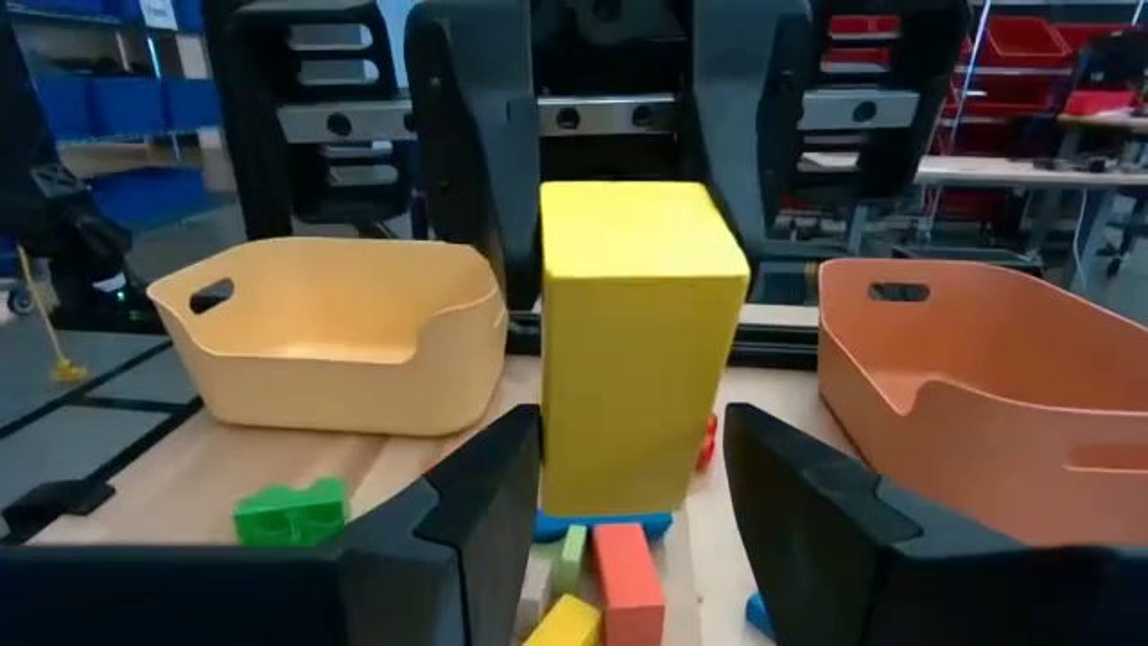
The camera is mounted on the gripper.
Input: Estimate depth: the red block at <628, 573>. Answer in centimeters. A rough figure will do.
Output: about 31 centimeters
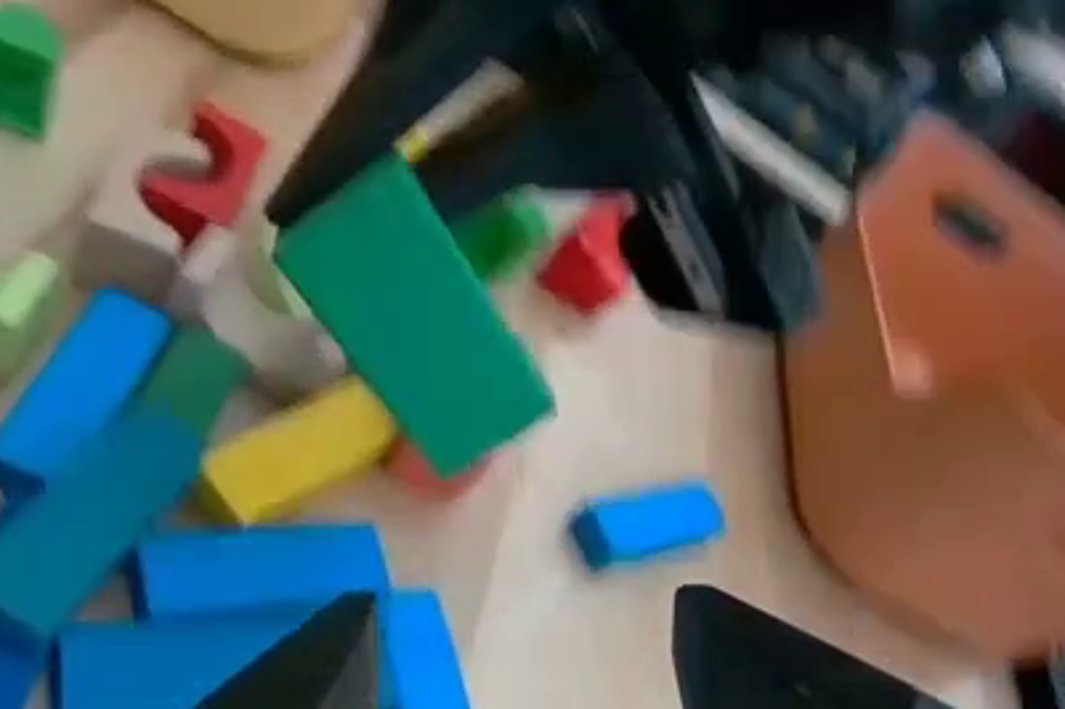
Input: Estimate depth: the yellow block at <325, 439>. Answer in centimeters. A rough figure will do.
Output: about 29 centimeters
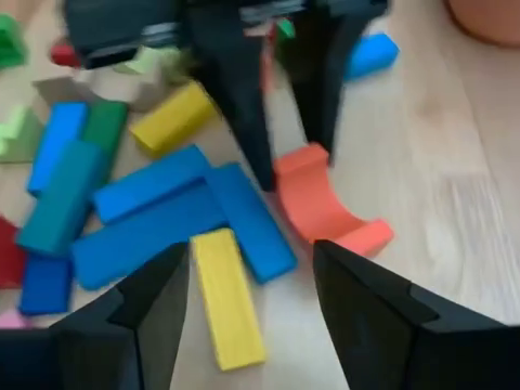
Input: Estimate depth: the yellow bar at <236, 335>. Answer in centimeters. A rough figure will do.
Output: about 18 centimeters
